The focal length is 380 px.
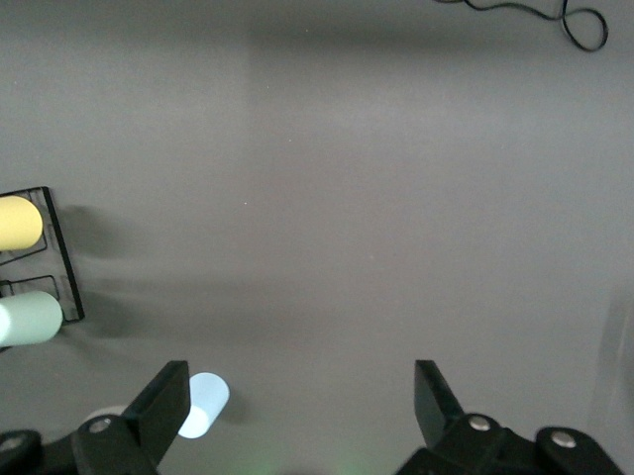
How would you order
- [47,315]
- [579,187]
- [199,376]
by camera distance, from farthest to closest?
1. [199,376]
2. [579,187]
3. [47,315]

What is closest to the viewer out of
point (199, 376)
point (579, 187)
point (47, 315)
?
point (47, 315)

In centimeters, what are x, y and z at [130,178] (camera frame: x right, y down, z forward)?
(-29.8, -9.5, 60.0)

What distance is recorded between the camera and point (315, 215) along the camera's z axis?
0.606 meters

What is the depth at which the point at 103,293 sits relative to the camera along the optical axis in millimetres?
636

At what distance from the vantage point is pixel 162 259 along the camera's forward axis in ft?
2.045

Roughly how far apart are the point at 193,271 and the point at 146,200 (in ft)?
0.445

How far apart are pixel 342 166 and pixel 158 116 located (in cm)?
29.0

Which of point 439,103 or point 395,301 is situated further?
point 395,301

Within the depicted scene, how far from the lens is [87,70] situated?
0.570m

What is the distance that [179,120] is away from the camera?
1.909 feet

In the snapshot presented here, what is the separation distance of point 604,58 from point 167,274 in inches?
29.35

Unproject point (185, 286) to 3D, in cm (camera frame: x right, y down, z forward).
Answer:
(-22.1, 7.8, 63.1)

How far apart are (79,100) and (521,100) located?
66.9cm

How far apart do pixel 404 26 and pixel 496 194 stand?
0.288 meters

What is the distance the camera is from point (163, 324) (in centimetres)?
64.4

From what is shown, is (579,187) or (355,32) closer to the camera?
(355,32)

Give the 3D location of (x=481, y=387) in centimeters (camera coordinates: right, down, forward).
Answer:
(28.1, 25.7, 65.9)

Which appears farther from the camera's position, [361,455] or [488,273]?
[361,455]

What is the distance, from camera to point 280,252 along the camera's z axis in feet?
2.030

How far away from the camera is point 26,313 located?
0.505 metres

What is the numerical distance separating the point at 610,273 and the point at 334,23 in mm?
589

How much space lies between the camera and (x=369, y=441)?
681mm
